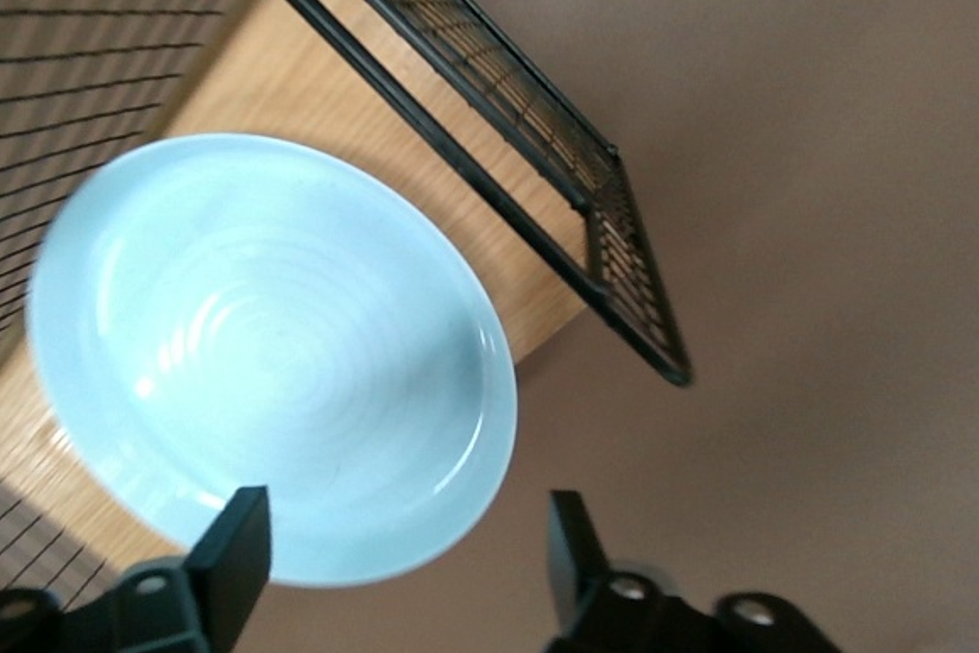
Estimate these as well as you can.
Question: Aligning with the plate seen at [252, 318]. Lateral correction? Vertical correction?
A) left 2.5 inches; down 1.5 inches B) right 2.5 inches; up 1.5 inches C) left 2.5 inches; up 1.5 inches D) right 2.5 inches; down 1.5 inches
Answer: C

Question: What distance is the plate from the camera at?
A) 9.6 inches B) 19.2 inches C) 38.6 inches
Answer: A

